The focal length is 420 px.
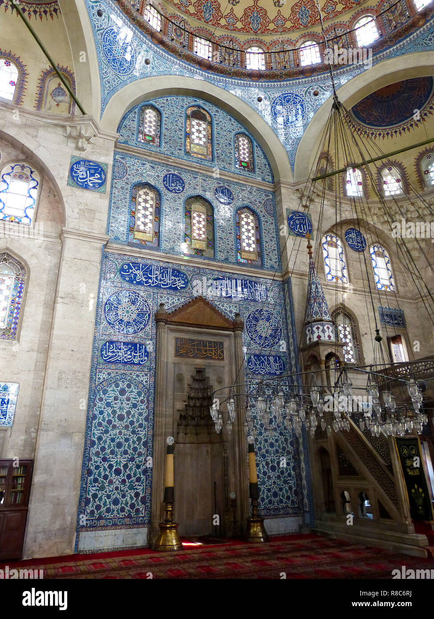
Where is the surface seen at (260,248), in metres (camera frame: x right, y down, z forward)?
(0.88, -1.23, 8.40)

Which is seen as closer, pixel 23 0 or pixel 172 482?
pixel 172 482

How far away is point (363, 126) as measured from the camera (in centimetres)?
1020

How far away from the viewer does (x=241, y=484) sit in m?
6.40

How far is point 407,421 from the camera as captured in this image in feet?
16.1

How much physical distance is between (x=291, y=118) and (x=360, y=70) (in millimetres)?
1866

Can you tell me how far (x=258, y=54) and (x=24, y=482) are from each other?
10225mm

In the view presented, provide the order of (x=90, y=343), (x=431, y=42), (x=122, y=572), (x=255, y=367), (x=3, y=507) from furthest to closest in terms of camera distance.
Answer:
(x=431, y=42), (x=255, y=367), (x=90, y=343), (x=3, y=507), (x=122, y=572)

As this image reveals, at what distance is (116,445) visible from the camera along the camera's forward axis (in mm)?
5832

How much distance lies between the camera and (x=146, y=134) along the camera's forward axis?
817 cm

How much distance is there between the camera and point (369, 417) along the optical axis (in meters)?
5.38

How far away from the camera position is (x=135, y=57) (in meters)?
8.33

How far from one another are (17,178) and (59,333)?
2.83 meters

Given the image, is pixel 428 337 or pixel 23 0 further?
pixel 428 337

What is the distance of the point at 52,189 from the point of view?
22.7ft

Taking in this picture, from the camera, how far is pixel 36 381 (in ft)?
19.0

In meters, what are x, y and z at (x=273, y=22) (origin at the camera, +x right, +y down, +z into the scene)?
(1.39, -7.12, 10.35)

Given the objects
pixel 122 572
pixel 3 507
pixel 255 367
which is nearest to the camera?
pixel 122 572

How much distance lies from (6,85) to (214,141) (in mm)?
3957

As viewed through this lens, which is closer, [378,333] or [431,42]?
[378,333]

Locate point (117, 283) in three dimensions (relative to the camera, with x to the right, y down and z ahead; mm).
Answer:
(-1594, -409, 6668)

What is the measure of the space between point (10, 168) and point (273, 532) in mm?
7172
